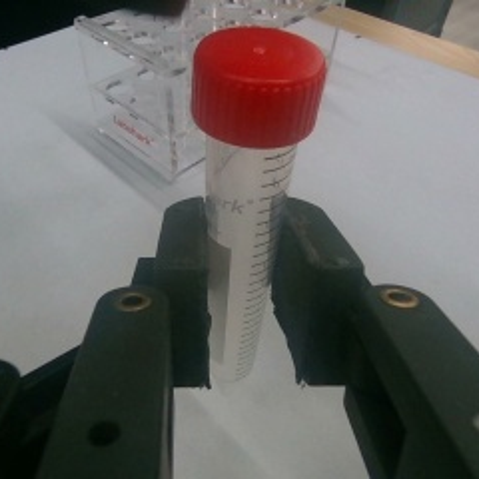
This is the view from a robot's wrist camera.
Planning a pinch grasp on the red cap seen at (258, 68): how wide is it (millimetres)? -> About 20 millimetres.
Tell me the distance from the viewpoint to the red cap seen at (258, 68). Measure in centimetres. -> About 6.3 centimetres.
